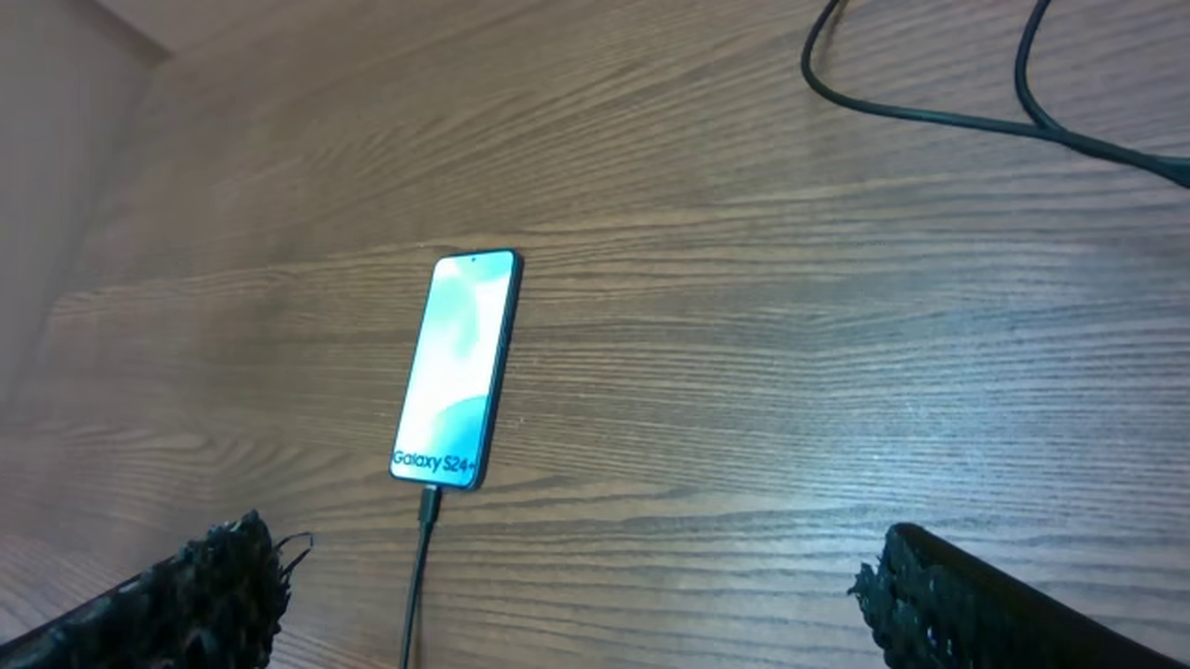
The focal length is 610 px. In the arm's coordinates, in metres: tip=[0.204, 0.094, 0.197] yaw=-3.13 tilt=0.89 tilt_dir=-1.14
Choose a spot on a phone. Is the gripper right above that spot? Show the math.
Phone: at (456, 374)
Where the gripper would land: (805, 557)
Error right in the picture ~ -0.206 m
Error up in the picture ~ 0.113 m
Picture right, in the arm's axes = (cos(yaw), sin(yaw)) = (cos(-3.13), sin(-3.13)) = (-1.000, -0.012)
Picture up, in the arm's axes = (-sin(yaw), cos(yaw)) = (0.012, -1.000)
Move = error right * picture right + error up * picture up = -0.206 * (-1.000, -0.012) + 0.113 * (0.012, -1.000) = (0.207, -0.111) m
New position = tip + move = (0.204, 0.094) + (0.207, -0.111) = (0.411, -0.017) m
Distance to move = sqrt(0.207**2 + (-0.111)**2) = 0.235 m
Lined up (within 0.02 m)? 0.235 >= 0.02, so no
